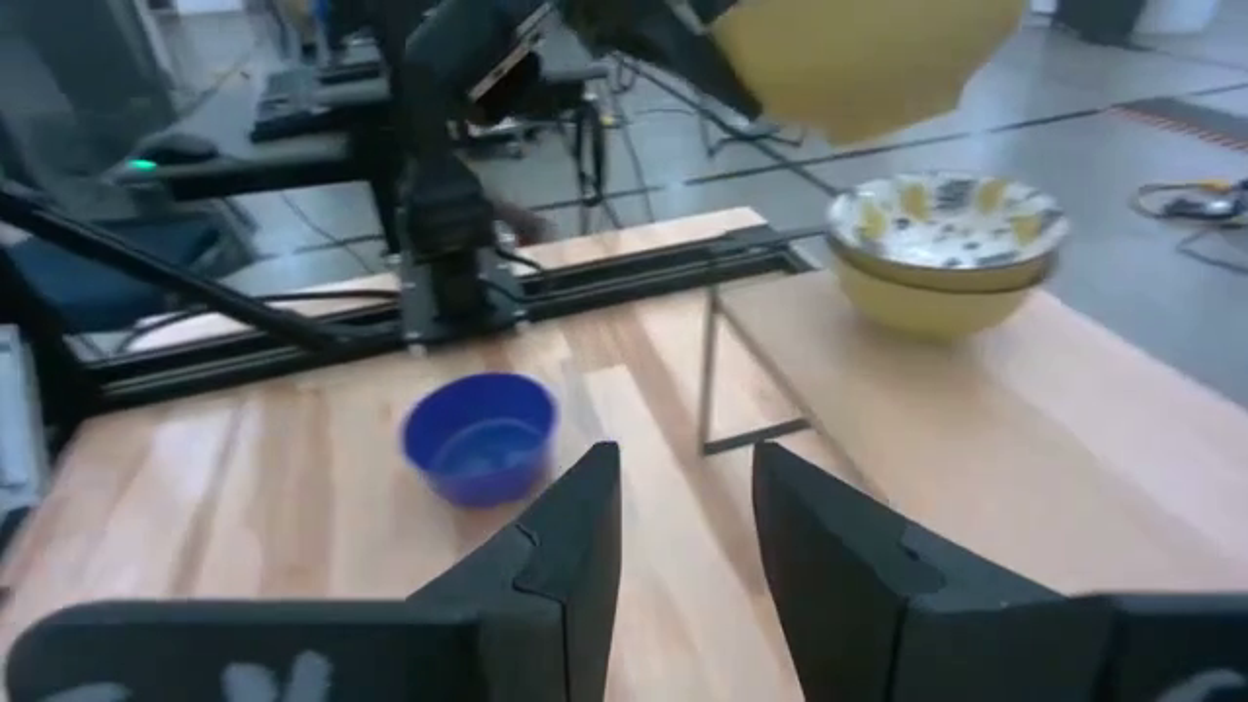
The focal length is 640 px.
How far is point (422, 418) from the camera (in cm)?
50.2
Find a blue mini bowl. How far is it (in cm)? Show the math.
Location: (478, 428)
Edge pixels: (402, 439), (550, 439)
Apparent size = 550 - 402 = 148 px
Physical size ≈ 11.4 cm
Distance from the camera = focal length × physical size / apparent size = 640 × 11.4 / 148 = 49.3 cm
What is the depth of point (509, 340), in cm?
65.2
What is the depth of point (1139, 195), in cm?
290.7
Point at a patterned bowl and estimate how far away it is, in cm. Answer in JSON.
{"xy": [942, 231], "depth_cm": 38.1}
